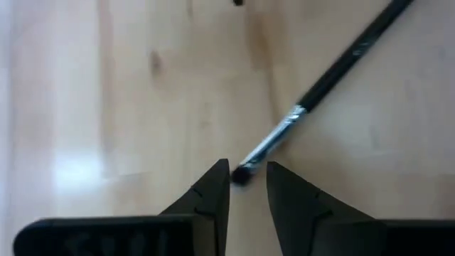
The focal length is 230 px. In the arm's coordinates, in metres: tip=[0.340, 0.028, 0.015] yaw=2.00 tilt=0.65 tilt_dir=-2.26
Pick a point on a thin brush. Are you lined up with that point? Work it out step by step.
Thin brush: pixel (242, 174)
Going straight down, the gripper lands at: (254, 171)
Offset right in the image ≈ -0.006 m
Offset up in the image ≈ -0.002 m
Image right, in the arm's axes = (cos(yaw), sin(yaw)) = (cos(2.00), sin(2.00)) = (-0.416, 0.909)
Image up, in the arm's axes = (-sin(yaw), cos(yaw)) = (-0.909, -0.416)
Move = offset right * image right + offset up * image up = -0.006 * (-0.416, 0.909) + (-0.002) * (-0.909, -0.416) = (0.004, -0.005) m
Target = tip + move = (0.340, 0.028) + (0.004, -0.005) = (0.344, 0.023) m
Length of the move = sqrt(0.004^2 + (-0.005)^2) = 0.006 m
Lined up (within 0.02 m)? 0.006 < 0.02, so yes
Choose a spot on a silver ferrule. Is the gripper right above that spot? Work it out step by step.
Silver ferrule: pixel (252, 162)
Going straight down, the gripper lands at: (254, 171)
Offset right in the image ≈ -0.001 m
Offset up in the image ≈ 0.005 m
Image right, in the arm's axes = (cos(yaw), sin(yaw)) = (cos(2.00), sin(2.00)) = (-0.416, 0.909)
Image up, in the arm's axes = (-sin(yaw), cos(yaw)) = (-0.909, -0.416)
Move = offset right * image right + offset up * image up = -0.001 * (-0.416, 0.909) + 0.005 * (-0.909, -0.416) = (-0.004, -0.003) m
Target = tip + move = (0.340, 0.028) + (-0.004, -0.003) = (0.336, 0.025) m
Length of the move = sqrt((-0.004)^2 + (-0.003)^2) = 0.005 m
Lined up (within 0.02 m)? 0.005 < 0.02, so yes
